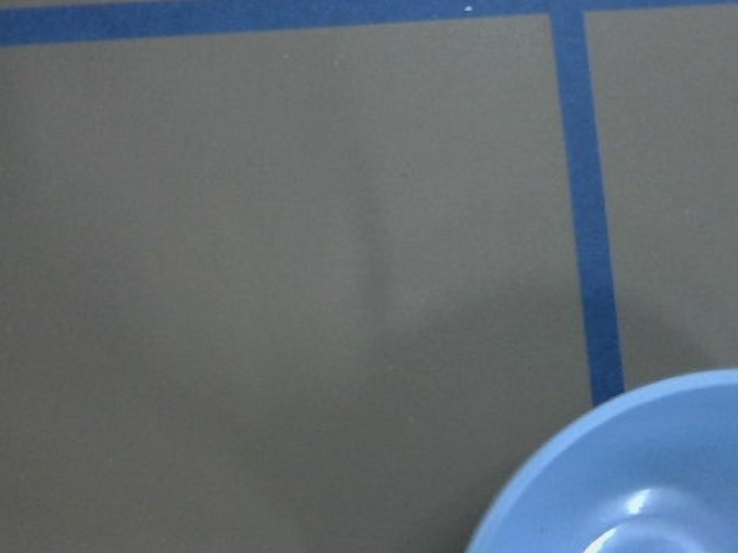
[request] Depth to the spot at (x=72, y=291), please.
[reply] around 195 mm
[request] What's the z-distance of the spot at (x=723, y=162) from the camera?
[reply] around 210 mm
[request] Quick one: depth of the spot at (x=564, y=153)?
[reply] around 208 mm
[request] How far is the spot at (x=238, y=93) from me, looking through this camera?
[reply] around 201 mm
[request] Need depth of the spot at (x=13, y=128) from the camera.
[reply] around 197 mm
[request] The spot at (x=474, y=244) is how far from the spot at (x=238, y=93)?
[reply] around 78 mm
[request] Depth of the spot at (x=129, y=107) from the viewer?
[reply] around 199 mm
